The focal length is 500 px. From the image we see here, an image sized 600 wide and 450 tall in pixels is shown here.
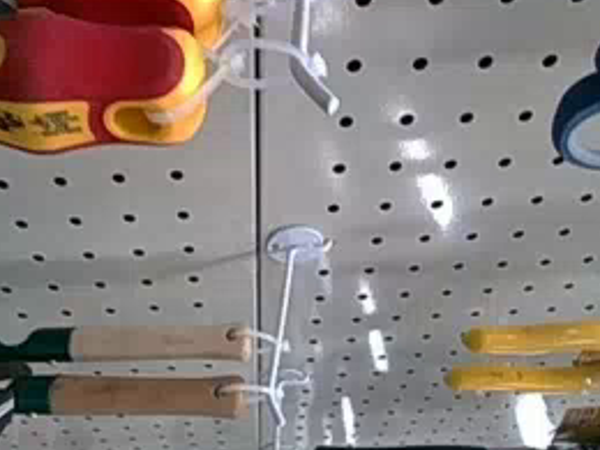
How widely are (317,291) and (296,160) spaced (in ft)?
0.377

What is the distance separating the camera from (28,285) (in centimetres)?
29.3

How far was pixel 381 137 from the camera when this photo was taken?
246 mm

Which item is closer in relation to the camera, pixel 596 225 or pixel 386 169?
pixel 386 169

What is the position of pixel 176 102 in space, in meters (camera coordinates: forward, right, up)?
(0.104, -0.026, 0.026)

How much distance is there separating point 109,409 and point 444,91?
21.6cm

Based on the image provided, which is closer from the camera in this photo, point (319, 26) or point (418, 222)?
point (319, 26)

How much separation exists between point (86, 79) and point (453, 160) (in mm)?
206

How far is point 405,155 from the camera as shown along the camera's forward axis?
0.842ft

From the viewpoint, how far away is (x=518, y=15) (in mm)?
209

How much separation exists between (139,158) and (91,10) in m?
0.122

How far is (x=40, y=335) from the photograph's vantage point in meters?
0.245

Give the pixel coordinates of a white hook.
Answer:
(305, 38)

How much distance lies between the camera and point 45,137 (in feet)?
0.335

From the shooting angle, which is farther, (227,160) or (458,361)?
(458,361)

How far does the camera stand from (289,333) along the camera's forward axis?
14.52 inches

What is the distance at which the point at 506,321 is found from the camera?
389 mm

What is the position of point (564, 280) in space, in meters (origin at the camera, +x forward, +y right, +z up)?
(0.357, 0.179, -0.037)
